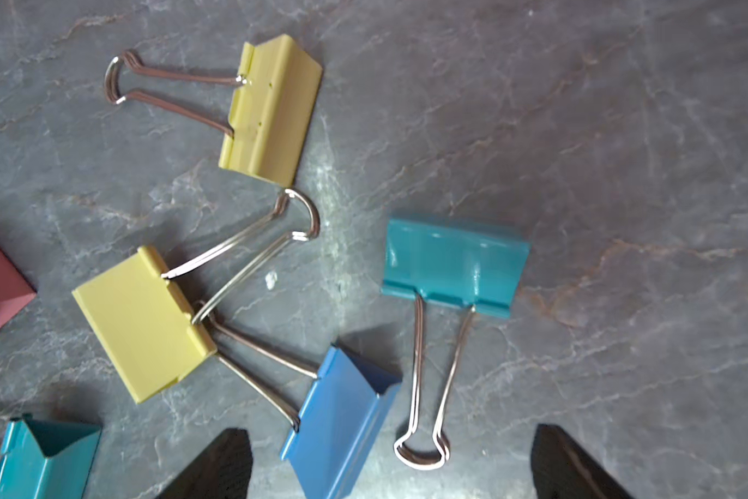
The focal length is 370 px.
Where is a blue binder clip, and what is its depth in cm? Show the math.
Location: (452, 262)
Edges: (430, 469), (460, 221)
Apparent size = √((460 - 430)² + (469 - 221)²) = 250 px
True size ≈ 9.8 cm
Depth = focal length × true size / apparent size = 370 × 9.8 / 250 = 14.5 cm
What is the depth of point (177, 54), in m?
0.168
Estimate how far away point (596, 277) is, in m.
0.145
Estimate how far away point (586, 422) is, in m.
0.146
